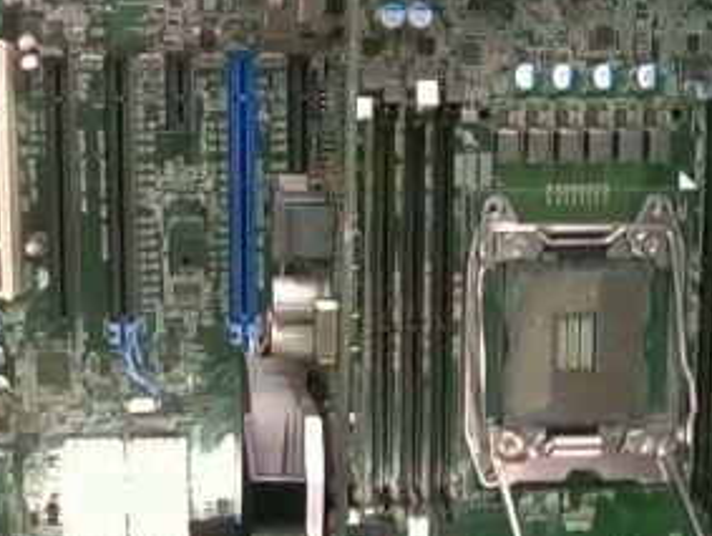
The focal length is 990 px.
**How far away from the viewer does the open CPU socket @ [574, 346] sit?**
14 inches

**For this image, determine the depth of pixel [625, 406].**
14 inches

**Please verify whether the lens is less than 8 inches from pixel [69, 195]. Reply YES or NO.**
NO

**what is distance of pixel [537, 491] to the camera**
14 inches

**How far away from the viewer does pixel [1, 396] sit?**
13 inches

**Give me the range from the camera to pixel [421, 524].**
14 inches

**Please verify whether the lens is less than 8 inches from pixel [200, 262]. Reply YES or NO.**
NO

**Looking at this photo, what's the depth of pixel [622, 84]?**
14 inches

